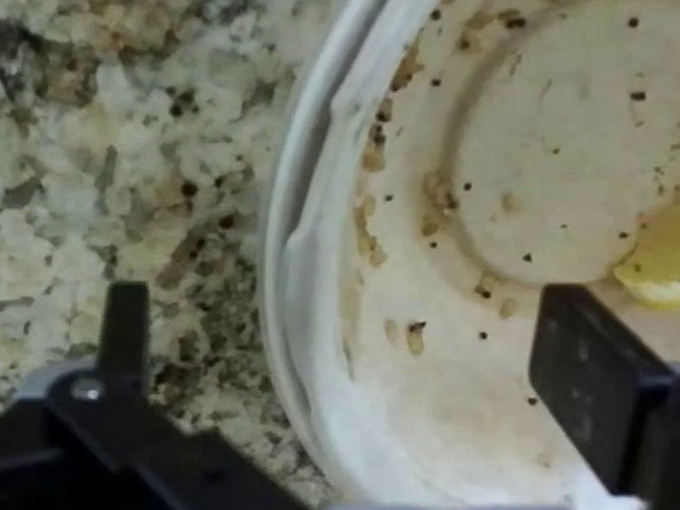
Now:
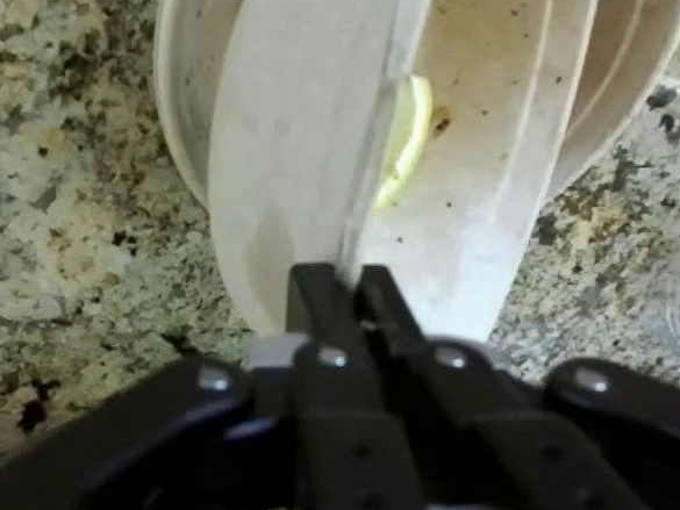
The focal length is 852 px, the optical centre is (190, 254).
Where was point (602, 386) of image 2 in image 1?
on the gripper
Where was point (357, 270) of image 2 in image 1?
moved
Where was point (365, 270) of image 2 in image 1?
moved
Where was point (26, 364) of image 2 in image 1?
out of view
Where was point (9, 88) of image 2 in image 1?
hidden
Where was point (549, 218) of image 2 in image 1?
out of view
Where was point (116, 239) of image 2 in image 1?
out of view
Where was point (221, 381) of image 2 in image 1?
on the gripper
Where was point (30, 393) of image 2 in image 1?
out of view
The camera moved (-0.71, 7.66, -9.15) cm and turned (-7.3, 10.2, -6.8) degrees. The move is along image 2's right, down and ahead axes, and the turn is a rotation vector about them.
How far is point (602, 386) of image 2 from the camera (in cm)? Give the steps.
Match in image 1: it moves with the camera, so can't triangulate
Depth by eye ≈ 11.8 cm
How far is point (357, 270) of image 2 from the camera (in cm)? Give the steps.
Match in image 1: it moved, so can't triangulate
Depth by eye ≈ 16.1 cm
